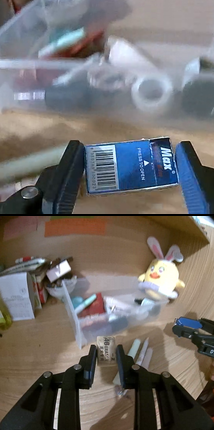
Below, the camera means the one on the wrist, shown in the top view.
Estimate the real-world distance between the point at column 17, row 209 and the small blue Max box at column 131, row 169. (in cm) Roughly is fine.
6 centimetres

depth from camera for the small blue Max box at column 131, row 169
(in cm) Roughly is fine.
12 centimetres

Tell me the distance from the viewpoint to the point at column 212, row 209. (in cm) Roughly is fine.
7 centimetres

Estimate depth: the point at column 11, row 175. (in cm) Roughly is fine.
20 centimetres

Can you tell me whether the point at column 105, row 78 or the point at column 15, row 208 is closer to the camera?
the point at column 15, row 208

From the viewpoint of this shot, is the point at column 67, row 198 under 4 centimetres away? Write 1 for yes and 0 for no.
0

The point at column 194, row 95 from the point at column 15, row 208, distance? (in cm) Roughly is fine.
15 centimetres

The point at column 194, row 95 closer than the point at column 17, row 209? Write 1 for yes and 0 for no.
0

